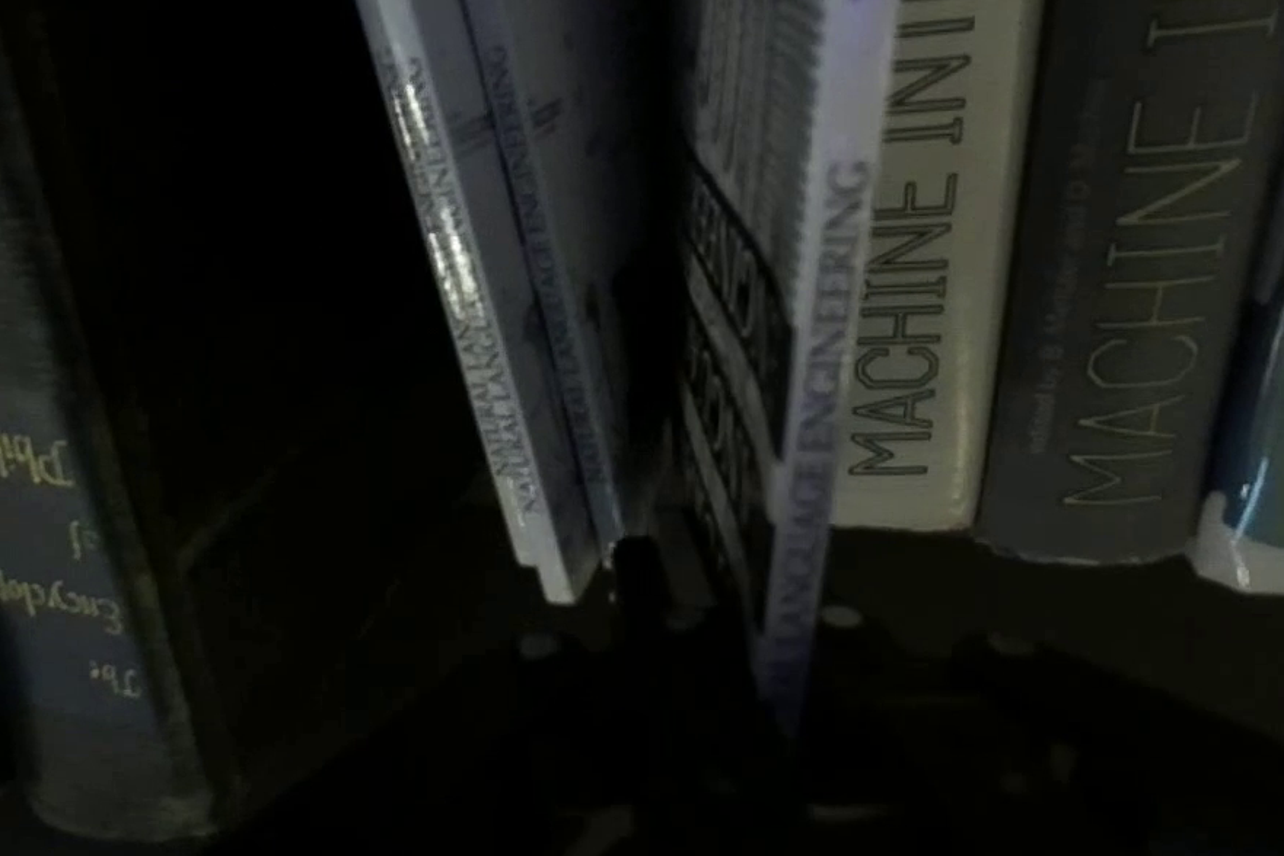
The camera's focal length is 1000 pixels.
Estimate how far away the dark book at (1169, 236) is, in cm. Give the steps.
Real size ≈ 3.7 cm
Edge pixels: (1021, 216), (1255, 248)
Size in pixels = √((1255 − 1021)² + (248 − 216)²) = 236 px
Depth = focal length × real size / size in pixels = 1000 × 3.7 / 236 = 15.7 cm
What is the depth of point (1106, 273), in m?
0.170
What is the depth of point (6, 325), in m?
0.139
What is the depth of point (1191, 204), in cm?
16.3
